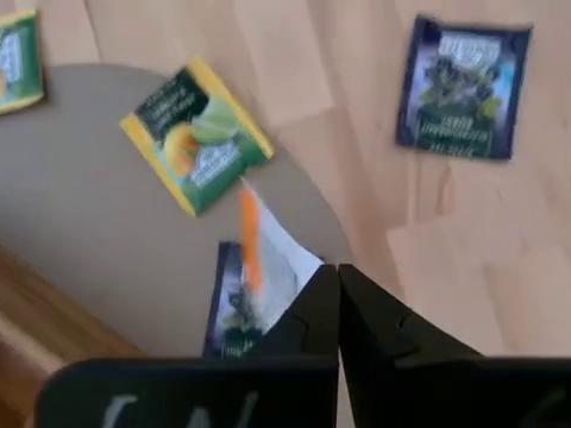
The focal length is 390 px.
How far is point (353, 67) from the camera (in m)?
0.23
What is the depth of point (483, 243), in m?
0.22
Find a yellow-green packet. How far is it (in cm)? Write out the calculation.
Position in the image: (195, 137)
Opposite edges: (159, 89), (234, 183)
Size in pixels = √((234 - 159)² + (183 - 89)²) = 120 px
Actual size ≈ 7.4 cm
Distance from the camera = focal length × actual size / size in pixels = 390 × 7.4 / 120 = 24.1 cm
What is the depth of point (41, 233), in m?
0.24
